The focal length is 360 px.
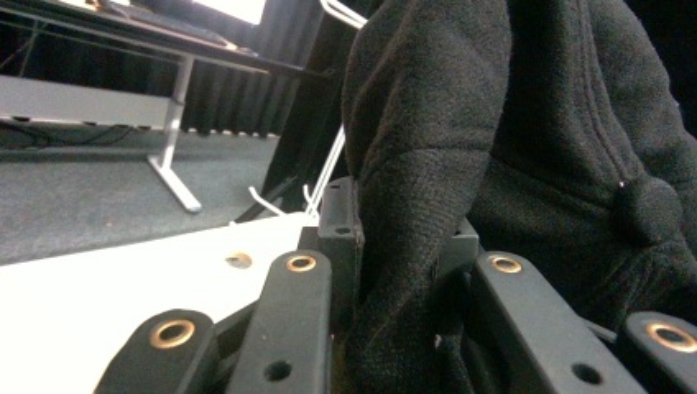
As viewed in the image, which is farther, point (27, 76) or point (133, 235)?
point (27, 76)

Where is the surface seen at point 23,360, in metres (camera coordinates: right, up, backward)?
(-0.314, -0.158, -0.344)

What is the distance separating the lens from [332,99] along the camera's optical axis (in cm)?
140.1

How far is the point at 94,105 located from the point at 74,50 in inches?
12.92

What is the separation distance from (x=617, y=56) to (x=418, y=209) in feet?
0.381

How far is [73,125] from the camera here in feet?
6.028

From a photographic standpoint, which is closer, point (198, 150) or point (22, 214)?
point (22, 214)

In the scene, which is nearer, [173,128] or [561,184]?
[561,184]

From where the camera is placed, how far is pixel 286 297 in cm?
6.3

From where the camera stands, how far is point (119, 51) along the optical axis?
166.1cm

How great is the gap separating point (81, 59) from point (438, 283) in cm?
203.4

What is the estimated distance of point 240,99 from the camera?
7.614 feet

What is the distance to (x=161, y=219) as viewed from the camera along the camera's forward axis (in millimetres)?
1487

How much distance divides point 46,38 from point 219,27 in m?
0.713

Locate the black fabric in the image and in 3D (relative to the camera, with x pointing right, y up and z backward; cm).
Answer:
(461, 164), at (2.5, 0.7, -8.1)

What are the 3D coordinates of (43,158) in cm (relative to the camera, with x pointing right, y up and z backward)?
(-131.4, 16.8, -152.5)

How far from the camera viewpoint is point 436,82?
0.081m

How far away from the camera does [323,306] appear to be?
0.061 metres
